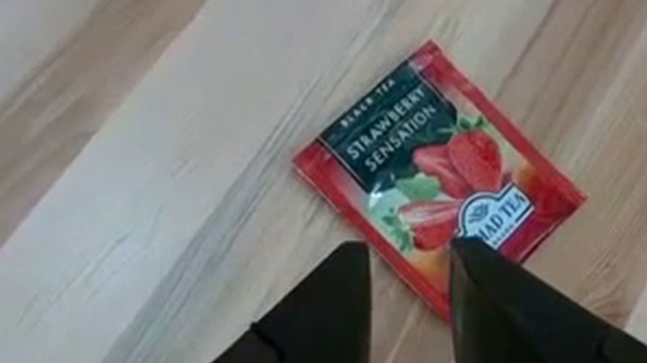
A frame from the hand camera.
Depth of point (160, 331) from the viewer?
Close to 8.4 inches.
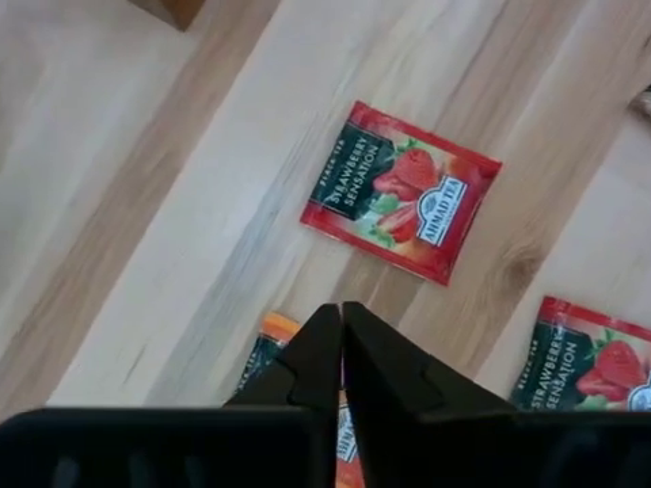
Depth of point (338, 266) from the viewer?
Close to 8.5 inches.
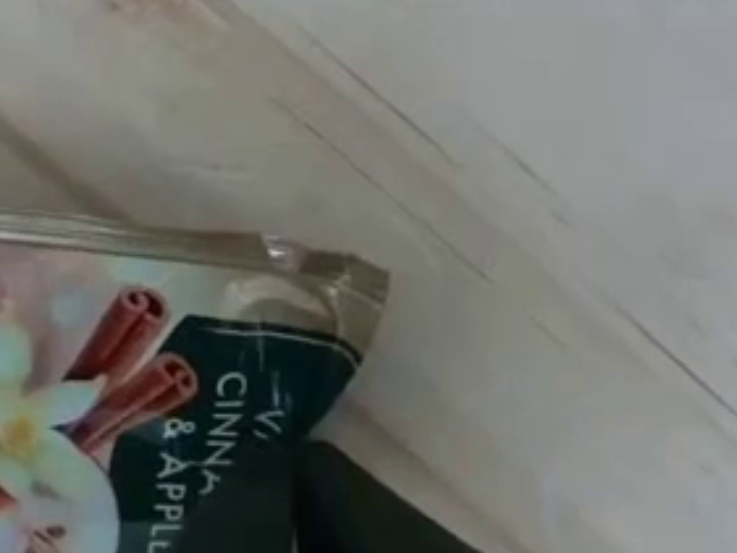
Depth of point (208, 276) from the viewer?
Close to 3.4 inches.
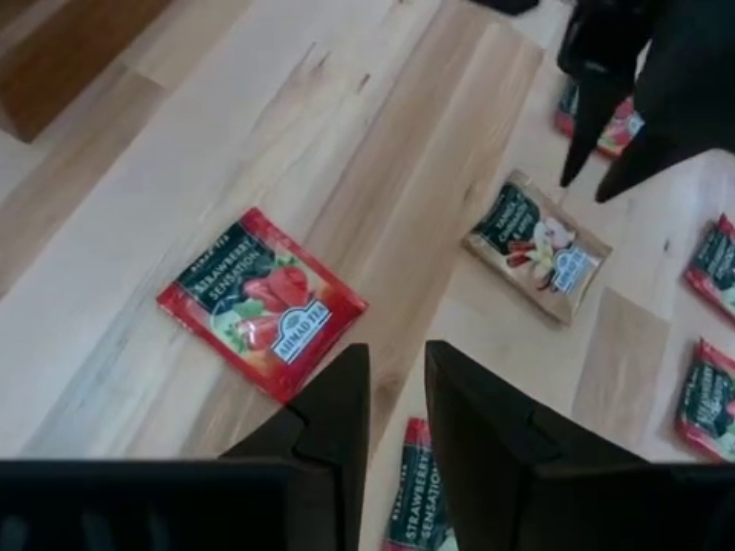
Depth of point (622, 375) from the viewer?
Close to 10.9 inches.
